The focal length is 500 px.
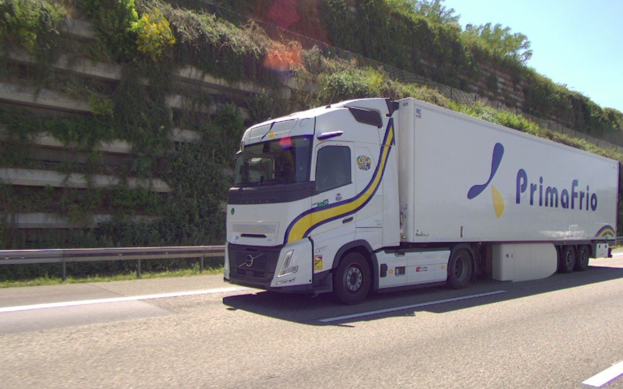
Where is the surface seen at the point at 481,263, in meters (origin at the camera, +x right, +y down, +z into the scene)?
(4.21, 1.66, 12.57)

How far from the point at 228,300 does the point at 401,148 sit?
4.57m

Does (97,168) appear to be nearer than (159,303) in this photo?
No

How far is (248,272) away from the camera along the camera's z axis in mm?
9885

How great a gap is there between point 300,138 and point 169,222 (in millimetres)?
9066

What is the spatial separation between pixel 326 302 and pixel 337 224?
4.66ft

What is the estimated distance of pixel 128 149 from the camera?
16.8 metres

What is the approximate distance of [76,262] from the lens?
44.9 ft

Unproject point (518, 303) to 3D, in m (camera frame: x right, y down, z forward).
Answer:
(3.93, 2.01, 9.59)

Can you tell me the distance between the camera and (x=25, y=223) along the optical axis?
46.3ft

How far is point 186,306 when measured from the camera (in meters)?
8.46

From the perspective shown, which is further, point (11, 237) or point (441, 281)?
point (11, 237)

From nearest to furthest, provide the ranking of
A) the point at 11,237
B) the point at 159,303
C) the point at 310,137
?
the point at 159,303 → the point at 310,137 → the point at 11,237

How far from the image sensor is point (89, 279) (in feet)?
38.8

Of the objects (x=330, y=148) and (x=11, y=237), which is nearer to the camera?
(x=330, y=148)

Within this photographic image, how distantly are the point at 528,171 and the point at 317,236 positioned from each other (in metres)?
8.06

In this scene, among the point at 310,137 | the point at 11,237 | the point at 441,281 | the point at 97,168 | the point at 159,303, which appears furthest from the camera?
the point at 97,168

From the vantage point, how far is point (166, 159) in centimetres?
1730

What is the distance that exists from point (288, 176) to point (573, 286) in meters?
7.36

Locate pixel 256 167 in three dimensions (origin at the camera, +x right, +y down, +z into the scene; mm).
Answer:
(-1190, -540, 10681)

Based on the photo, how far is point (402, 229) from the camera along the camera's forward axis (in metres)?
10.4

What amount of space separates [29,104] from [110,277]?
7.18 m

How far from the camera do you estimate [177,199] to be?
1748 centimetres
